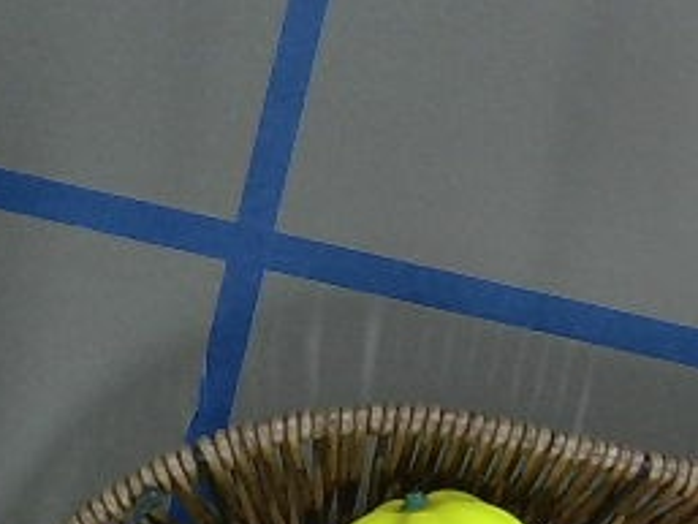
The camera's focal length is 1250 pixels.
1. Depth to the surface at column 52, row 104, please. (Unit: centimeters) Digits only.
31.4
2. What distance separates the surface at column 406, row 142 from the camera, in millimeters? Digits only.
326
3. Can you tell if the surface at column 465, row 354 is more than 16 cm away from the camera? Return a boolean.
true
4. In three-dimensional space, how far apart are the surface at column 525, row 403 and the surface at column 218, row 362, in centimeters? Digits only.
8.1
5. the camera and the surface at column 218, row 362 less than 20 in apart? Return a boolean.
true
